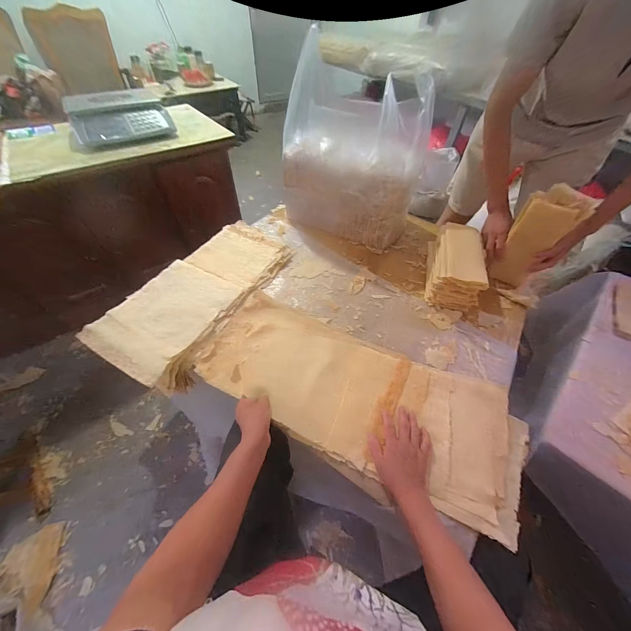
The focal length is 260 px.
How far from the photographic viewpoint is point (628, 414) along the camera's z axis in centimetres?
58.4

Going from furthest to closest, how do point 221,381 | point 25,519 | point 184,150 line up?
point 184,150 → point 25,519 → point 221,381

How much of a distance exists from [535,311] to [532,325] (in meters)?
0.070

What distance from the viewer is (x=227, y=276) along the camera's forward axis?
0.839 m

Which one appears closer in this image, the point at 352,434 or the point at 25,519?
the point at 352,434

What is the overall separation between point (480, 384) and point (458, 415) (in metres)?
0.112

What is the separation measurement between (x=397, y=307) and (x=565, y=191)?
49.8 centimetres

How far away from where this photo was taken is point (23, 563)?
2.555 ft

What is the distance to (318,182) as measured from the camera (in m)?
0.907

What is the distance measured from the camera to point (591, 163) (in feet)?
2.658

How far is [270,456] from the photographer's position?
623 mm

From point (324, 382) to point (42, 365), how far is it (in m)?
1.365

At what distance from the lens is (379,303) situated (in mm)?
806

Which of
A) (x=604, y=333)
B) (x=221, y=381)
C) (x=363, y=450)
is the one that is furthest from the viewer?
(x=604, y=333)

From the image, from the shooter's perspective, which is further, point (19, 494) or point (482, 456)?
point (19, 494)

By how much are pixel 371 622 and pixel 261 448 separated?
0.874 feet

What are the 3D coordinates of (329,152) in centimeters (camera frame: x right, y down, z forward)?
(4.4, -52.8, 85.5)

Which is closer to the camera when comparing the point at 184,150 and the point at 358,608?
the point at 358,608

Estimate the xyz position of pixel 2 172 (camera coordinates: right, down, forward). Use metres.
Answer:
(-1.014, -0.464, 0.860)

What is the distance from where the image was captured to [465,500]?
0.502m

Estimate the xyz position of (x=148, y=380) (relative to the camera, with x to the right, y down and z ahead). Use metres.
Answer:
(-0.400, 0.155, 0.636)

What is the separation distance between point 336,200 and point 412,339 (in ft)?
1.741

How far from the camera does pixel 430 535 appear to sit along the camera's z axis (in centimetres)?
39.6
